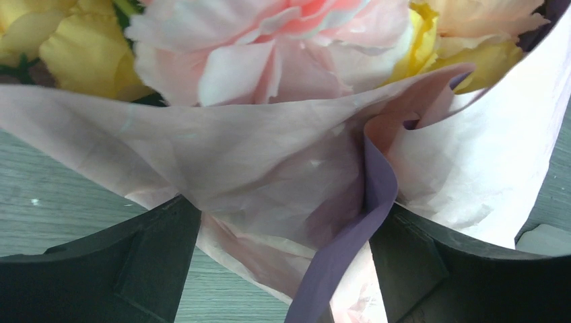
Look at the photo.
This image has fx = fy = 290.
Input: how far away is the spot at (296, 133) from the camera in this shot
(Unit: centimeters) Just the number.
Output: 10.8
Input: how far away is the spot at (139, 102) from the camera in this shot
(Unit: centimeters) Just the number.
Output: 12.1
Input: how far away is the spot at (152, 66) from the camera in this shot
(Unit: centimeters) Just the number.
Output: 11.3
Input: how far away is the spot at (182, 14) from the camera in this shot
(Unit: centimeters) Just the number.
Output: 10.6
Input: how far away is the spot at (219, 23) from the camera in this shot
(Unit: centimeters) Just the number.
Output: 10.6
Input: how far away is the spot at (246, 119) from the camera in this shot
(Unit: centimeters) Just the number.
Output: 10.8
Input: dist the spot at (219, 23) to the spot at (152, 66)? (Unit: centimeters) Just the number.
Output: 3.1
